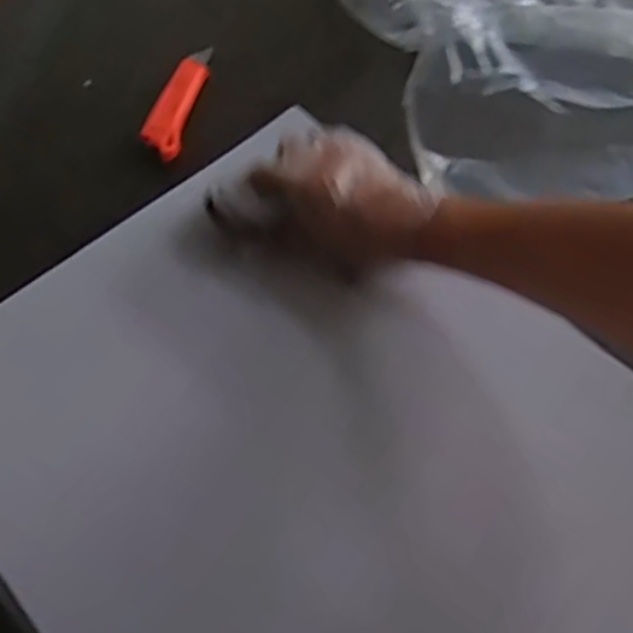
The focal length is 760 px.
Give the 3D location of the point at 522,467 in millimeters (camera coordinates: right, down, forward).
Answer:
(136, 100, 505)

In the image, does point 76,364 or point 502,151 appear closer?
point 76,364

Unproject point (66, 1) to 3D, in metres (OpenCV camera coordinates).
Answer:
(-0.291, -0.367, 0.880)

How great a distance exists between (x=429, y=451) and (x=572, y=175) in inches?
12.65

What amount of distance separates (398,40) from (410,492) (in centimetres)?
47.9

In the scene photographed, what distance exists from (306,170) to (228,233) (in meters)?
0.074

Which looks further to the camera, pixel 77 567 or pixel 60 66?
pixel 60 66

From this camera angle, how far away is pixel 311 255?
21.94 inches

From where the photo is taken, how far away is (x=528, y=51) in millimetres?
759

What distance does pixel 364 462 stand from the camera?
1.715 ft

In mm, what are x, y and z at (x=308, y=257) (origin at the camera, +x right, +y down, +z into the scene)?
(-6, -43, 557)

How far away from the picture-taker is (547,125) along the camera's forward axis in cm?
69.7

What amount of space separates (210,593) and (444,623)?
147 mm

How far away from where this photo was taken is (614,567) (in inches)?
18.62

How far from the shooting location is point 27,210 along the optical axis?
68.8 centimetres

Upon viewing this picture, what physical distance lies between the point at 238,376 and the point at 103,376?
94mm

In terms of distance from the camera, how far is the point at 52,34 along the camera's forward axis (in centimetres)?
87.7

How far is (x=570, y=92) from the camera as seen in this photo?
689 millimetres

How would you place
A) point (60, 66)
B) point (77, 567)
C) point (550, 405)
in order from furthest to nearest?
point (60, 66), point (550, 405), point (77, 567)

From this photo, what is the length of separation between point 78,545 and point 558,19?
0.639 m

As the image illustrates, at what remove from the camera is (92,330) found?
0.539 m

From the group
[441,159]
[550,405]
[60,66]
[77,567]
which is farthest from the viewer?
[60,66]

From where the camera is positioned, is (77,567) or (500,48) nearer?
(77,567)
